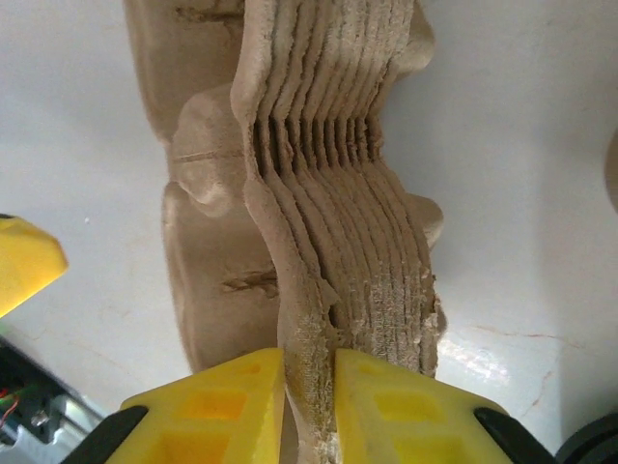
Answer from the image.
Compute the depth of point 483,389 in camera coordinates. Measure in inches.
7.3 in

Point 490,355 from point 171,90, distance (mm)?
180 mm

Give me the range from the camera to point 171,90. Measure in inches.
5.1 in

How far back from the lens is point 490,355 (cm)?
18.1 cm

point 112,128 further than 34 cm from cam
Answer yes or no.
no

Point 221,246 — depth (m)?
0.131 m

